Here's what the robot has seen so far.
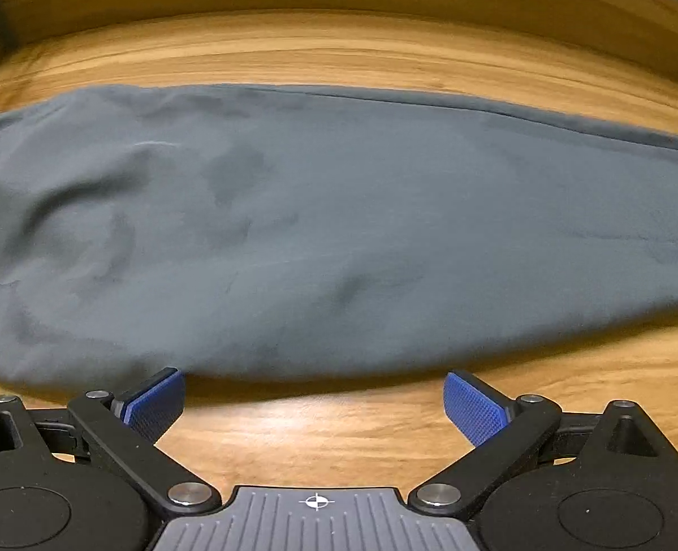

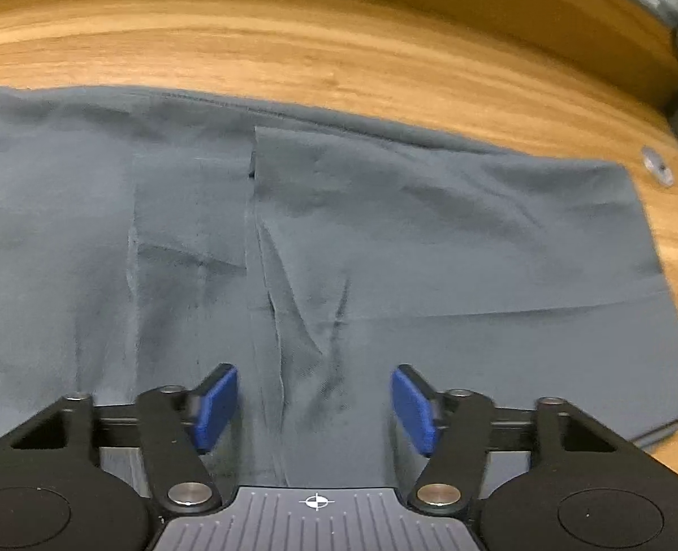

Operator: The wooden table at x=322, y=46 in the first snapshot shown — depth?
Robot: 39.5 cm
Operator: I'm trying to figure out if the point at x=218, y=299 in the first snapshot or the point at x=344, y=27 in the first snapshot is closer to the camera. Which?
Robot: The point at x=218, y=299 in the first snapshot
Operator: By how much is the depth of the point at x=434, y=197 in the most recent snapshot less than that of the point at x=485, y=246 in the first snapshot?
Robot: 3.6 cm
